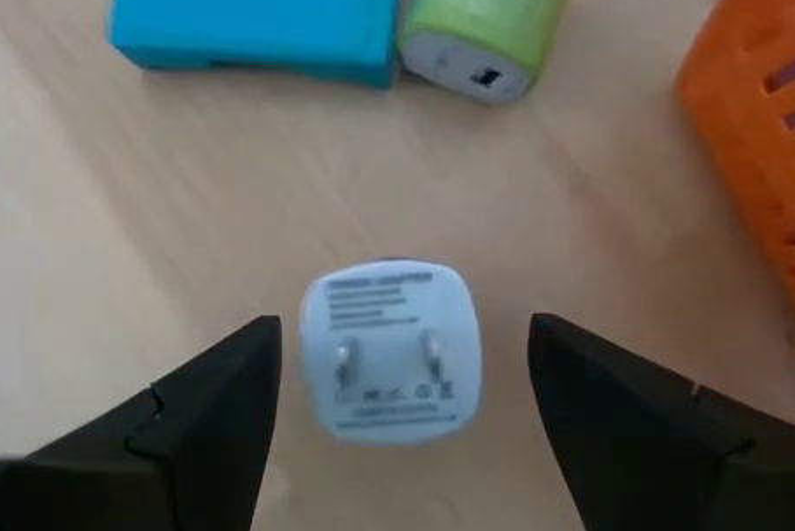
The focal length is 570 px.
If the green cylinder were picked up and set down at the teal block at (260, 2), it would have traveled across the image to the left.
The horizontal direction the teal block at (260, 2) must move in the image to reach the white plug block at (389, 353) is right.
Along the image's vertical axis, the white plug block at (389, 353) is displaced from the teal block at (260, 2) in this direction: down.
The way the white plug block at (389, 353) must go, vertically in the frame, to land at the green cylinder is up.
